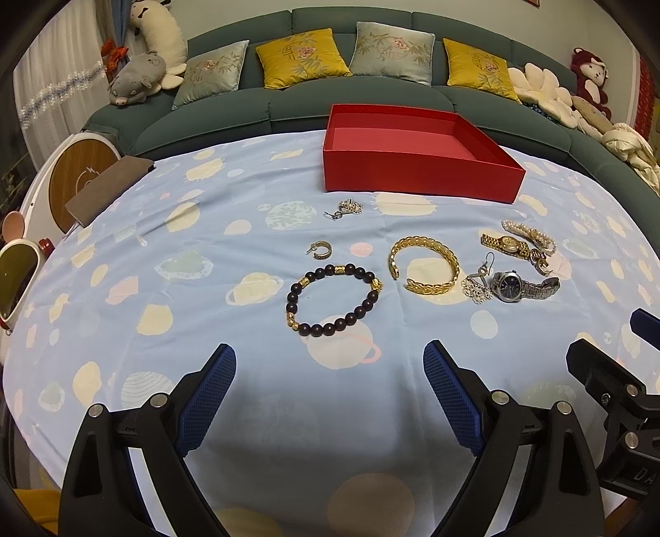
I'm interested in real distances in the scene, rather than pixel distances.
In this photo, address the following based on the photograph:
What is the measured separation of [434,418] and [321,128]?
37.15 inches

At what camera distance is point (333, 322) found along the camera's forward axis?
0.557 feet

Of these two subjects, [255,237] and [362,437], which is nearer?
[362,437]

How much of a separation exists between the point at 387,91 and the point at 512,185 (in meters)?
0.80

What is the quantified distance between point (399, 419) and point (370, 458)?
1.08 inches

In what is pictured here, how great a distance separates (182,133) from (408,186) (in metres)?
1.03

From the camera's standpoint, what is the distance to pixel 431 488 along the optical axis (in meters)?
0.10

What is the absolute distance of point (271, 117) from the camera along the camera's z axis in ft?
2.63

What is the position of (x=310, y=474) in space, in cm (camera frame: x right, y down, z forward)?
(-1.1, 10.5, 10.7)

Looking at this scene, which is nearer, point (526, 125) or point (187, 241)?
point (187, 241)

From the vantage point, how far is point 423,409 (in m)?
0.13

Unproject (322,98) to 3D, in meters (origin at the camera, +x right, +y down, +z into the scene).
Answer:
(-0.032, -0.657, 0.770)

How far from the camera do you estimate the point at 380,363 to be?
149 millimetres

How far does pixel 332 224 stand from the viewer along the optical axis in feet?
0.77

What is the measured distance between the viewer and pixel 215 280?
0.20 metres

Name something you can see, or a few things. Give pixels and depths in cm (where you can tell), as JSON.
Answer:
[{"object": "empty red box", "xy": [416, 165], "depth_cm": 23.6}, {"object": "gold watch", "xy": [506, 244], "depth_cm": 20.2}, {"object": "silver watch", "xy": [522, 286], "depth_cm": 16.3}, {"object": "gold bangle", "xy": [424, 263]}, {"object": "dark bead bracelet", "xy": [333, 299]}, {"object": "pearl bracelet", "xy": [529, 232]}]

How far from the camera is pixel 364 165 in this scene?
0.24 metres

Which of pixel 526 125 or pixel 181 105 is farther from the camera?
pixel 181 105
